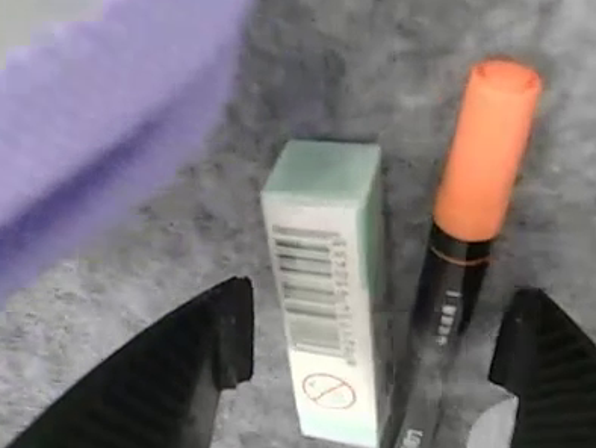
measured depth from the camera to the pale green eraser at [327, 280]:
11.3 cm
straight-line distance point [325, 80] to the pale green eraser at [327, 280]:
3.3 cm
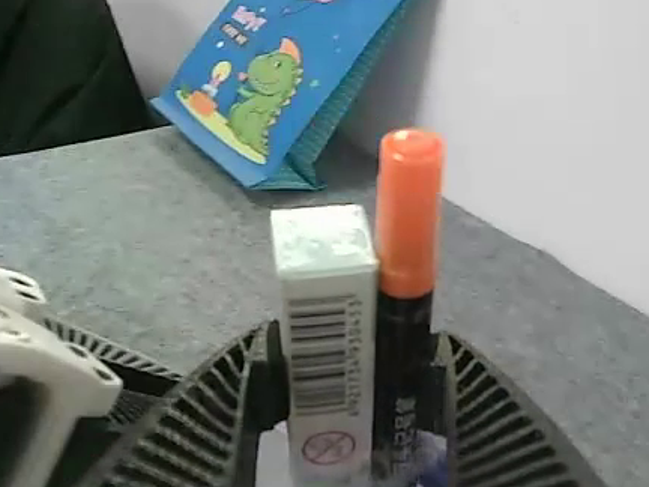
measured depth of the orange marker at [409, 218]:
10.7 cm
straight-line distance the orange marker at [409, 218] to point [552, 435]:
3.8 cm
